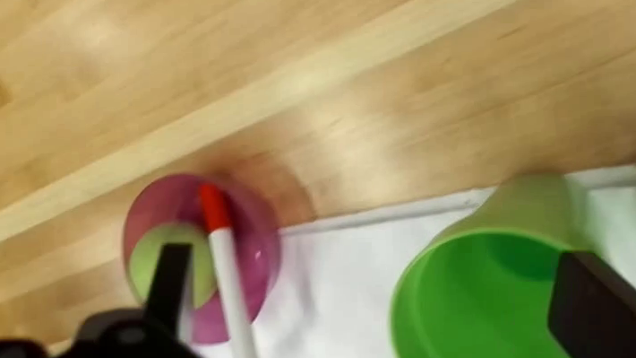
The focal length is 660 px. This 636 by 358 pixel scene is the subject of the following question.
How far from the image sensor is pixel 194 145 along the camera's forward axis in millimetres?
481

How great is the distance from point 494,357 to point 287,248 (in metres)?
0.192

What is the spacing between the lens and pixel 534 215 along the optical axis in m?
0.287

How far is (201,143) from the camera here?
1.569ft

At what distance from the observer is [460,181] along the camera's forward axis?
416 millimetres

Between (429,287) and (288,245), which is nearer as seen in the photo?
(429,287)

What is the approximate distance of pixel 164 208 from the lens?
46.9 centimetres

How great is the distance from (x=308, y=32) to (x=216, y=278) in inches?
6.91

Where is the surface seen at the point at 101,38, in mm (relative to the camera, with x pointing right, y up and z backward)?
(-165, 107, -491)

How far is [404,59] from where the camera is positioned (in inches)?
16.34

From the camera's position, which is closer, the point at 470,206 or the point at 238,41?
the point at 470,206

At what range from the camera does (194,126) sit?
0.477 m

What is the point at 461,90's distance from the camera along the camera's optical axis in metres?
0.406

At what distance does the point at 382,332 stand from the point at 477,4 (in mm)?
217

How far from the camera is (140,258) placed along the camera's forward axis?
17.99 inches

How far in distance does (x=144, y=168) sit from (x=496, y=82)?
0.265 meters

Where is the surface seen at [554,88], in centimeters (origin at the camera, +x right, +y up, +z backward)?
(13.2, 5.1, -38.7)

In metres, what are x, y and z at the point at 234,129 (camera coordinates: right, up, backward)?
(-0.060, 0.035, -0.466)

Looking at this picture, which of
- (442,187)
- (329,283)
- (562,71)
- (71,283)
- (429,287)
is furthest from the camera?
(71,283)

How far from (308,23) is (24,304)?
37.3 cm

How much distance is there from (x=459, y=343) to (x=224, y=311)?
18.9 centimetres

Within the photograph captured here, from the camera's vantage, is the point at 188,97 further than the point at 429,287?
Yes

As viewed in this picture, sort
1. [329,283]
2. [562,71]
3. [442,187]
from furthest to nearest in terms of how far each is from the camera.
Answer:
[329,283], [442,187], [562,71]
